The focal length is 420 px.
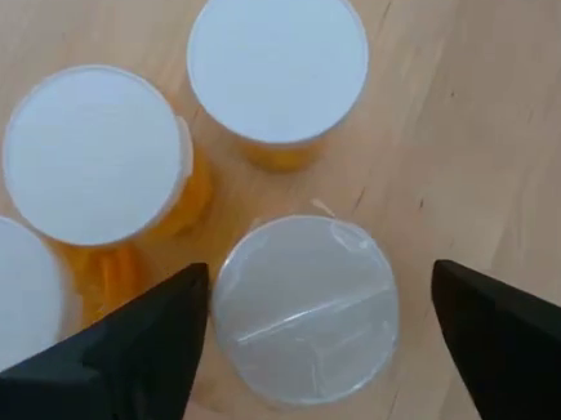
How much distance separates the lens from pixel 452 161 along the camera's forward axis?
16.6 centimetres

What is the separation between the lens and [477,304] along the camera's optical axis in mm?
87

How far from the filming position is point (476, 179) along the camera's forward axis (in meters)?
0.165

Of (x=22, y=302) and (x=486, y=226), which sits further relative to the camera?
(x=486, y=226)

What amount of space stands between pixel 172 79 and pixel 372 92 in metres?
0.081

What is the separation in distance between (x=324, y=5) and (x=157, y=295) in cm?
7.9

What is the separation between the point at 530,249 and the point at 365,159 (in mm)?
74

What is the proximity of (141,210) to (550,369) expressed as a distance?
86 millimetres

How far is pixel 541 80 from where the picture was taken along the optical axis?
16.9 centimetres

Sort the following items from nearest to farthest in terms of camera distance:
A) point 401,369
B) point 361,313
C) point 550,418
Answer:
point 550,418 → point 361,313 → point 401,369

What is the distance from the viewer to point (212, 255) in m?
0.164

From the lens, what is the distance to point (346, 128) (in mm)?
168

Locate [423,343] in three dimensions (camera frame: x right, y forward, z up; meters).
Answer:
(0.055, 0.159, -0.051)

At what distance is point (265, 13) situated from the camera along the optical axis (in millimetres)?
103

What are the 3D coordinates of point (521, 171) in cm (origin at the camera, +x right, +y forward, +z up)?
(9.6, 16.5, 1.5)

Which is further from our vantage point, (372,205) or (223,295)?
(372,205)

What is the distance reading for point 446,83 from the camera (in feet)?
0.555

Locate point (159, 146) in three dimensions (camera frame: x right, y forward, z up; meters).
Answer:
(-0.029, 0.101, 0.015)

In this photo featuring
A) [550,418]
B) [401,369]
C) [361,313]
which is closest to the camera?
[550,418]

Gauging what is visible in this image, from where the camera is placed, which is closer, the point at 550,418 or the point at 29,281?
the point at 550,418

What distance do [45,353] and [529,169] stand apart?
173 millimetres

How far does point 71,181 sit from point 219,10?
54 mm

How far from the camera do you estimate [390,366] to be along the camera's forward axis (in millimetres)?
158
